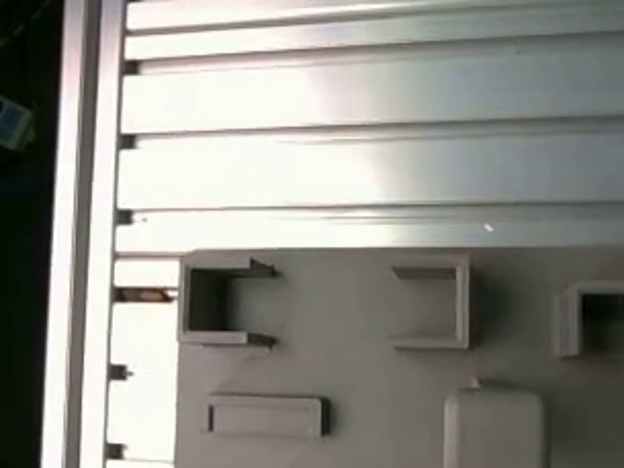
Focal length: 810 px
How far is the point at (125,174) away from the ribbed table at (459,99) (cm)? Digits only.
17.0
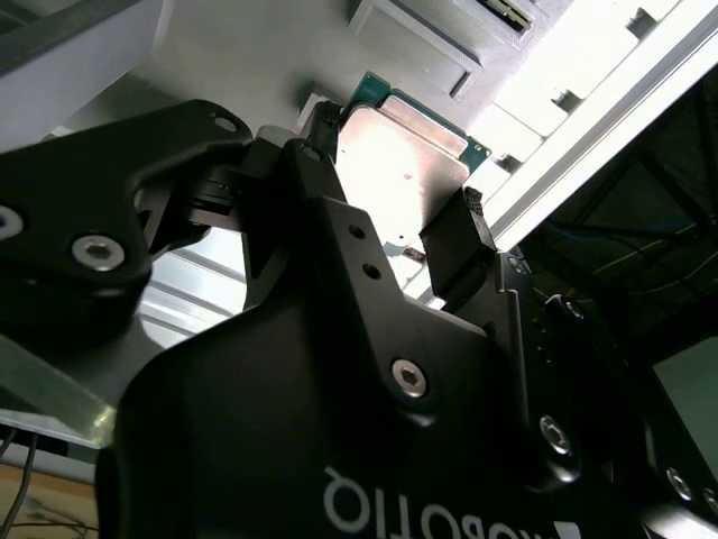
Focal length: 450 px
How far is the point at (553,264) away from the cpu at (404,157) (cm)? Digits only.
126.2
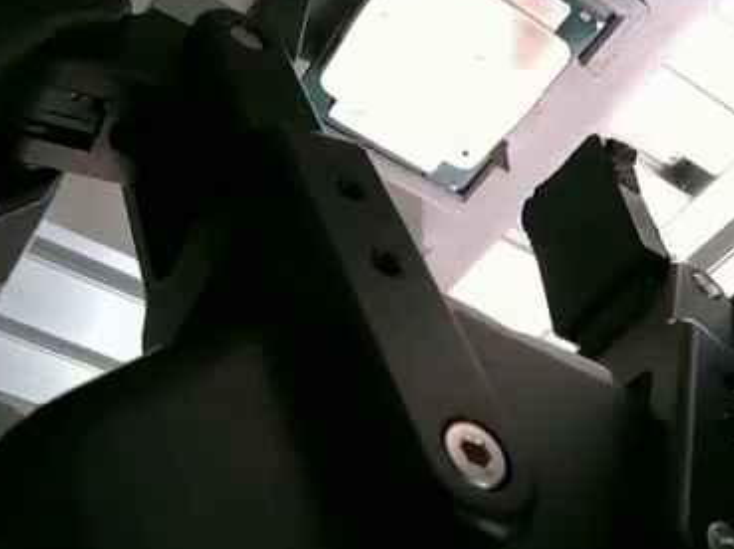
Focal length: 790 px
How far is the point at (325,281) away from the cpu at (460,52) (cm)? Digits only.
9.7
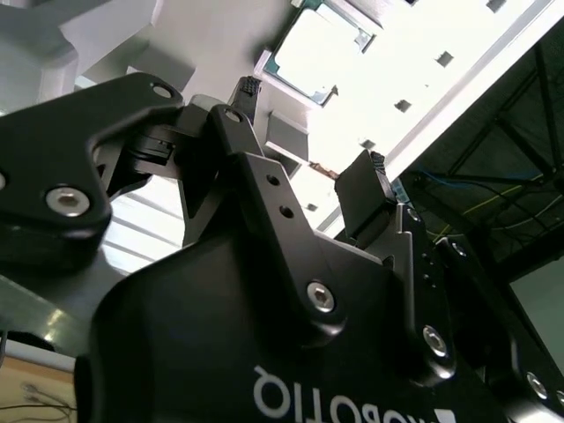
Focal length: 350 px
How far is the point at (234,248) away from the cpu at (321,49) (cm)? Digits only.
17.8
